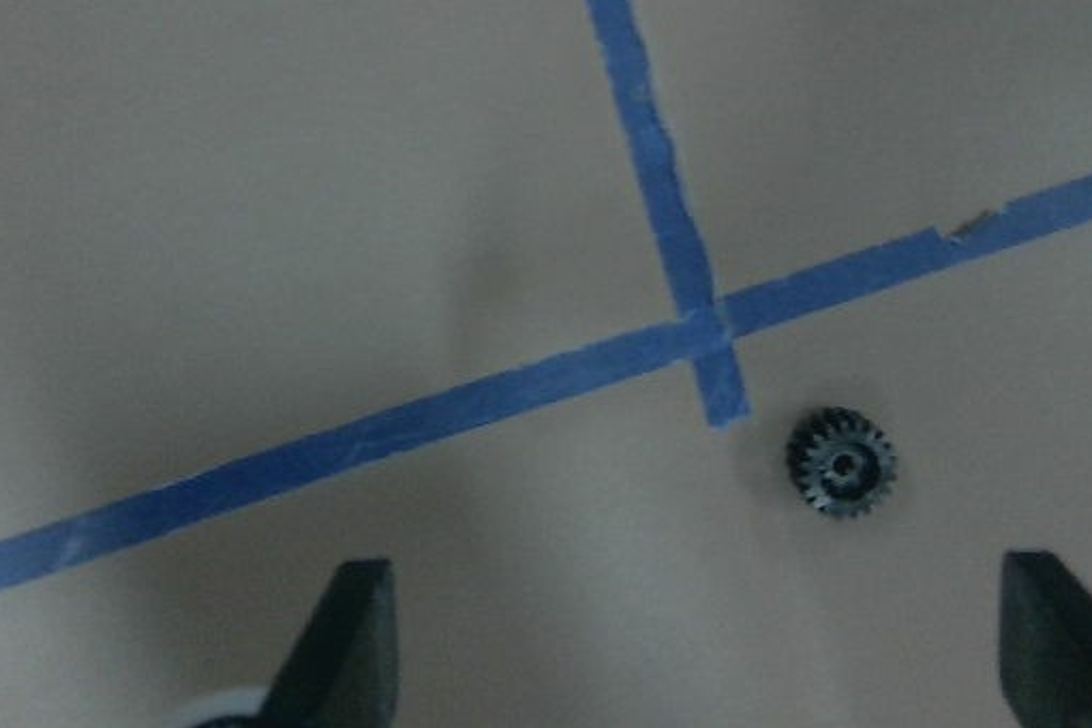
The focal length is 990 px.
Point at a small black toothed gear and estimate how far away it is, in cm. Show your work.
Location: (844, 463)
Edges: (800, 422), (878, 501)
Size in pixels = √((878 − 800)² + (501 − 422)²) = 111 px
Physical size ≈ 2.3 cm
Depth = focal length × physical size / size in pixels = 990 × 2.3 / 111 = 20.5 cm
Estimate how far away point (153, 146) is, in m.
0.203
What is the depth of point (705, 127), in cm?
21.1
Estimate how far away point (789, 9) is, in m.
0.211
